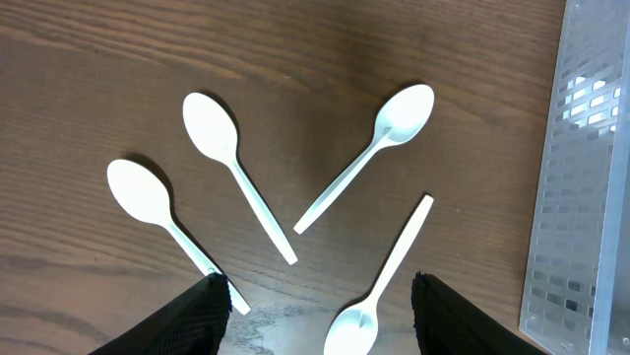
If I wanted my jaws lined up with the white plastic spoon at column 211, row 128, how far would I slide sideways?
(A) right: 9.1 cm (B) left: 9.1 cm
Answer: (B)
Euclidean distance, fingertips → the handle at column 259, row 206?
(A) 5.3 cm (B) 10.0 cm (C) 18.9 cm (D) 35.7 cm
Answer: (C)
How far in the gripper's pointing direction does the white plastic spoon at column 211, row 128 lie beyond the fingertips?
(A) 36.3 cm (B) 19.4 cm
Answer: (B)
